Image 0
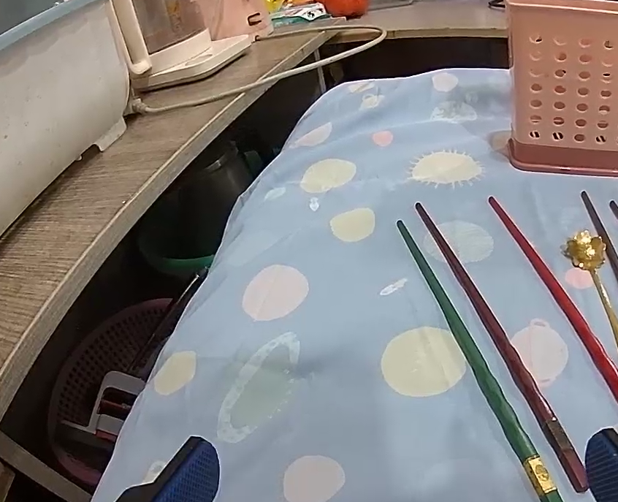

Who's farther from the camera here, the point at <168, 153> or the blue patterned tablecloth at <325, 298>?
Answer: the point at <168, 153>
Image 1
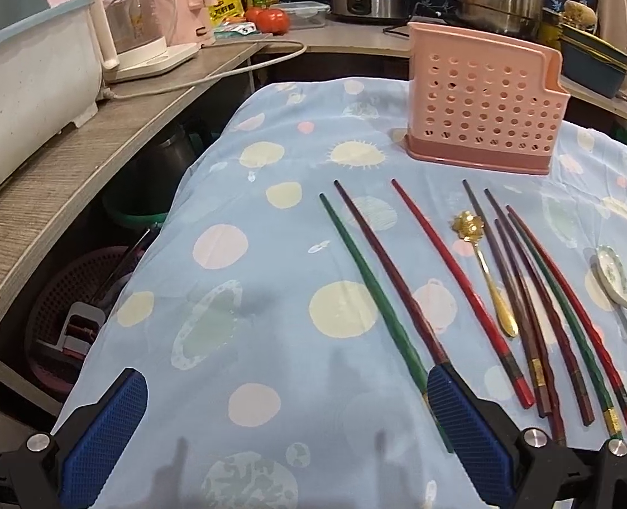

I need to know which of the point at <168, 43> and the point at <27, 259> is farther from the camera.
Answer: the point at <168, 43>
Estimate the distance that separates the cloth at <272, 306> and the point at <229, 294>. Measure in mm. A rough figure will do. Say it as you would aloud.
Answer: thirty-three millimetres
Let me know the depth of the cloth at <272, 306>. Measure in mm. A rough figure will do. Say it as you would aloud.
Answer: two hundred thirty-three millimetres
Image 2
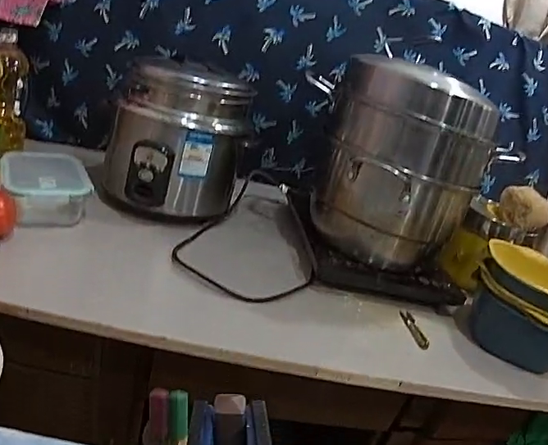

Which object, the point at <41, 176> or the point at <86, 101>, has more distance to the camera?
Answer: the point at <86, 101>
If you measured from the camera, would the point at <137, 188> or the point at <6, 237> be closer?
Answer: the point at <6, 237>
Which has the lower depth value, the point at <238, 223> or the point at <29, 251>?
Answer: the point at <29, 251>
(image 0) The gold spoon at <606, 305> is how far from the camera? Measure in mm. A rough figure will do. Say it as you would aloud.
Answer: two hundred twenty-six millimetres
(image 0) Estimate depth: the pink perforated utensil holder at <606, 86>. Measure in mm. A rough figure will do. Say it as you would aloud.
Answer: two hundred seventy-seven millimetres
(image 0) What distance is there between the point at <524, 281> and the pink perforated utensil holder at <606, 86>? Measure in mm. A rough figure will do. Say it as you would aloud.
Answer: one hundred seventy-nine millimetres
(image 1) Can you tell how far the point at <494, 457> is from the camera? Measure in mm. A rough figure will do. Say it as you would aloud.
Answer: sixty-six millimetres
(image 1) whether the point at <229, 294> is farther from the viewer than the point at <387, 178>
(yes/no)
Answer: no
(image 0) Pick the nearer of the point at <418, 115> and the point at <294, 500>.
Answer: the point at <294, 500>
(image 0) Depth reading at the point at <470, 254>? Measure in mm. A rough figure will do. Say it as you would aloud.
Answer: two hundred eighty-nine millimetres
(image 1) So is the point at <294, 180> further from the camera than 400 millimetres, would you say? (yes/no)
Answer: no
